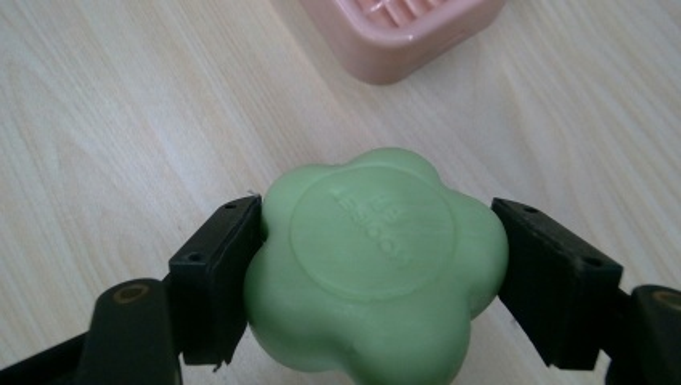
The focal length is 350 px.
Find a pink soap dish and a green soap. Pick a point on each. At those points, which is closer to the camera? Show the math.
Pink soap dish: at (386, 36), depth: about 13.0 cm
Green soap: at (376, 270), depth: about 6.7 cm
Comparison: 6.7 < 13.0
Answer: green soap
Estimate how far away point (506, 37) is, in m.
0.166
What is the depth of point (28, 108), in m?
0.157
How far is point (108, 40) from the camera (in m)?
0.160
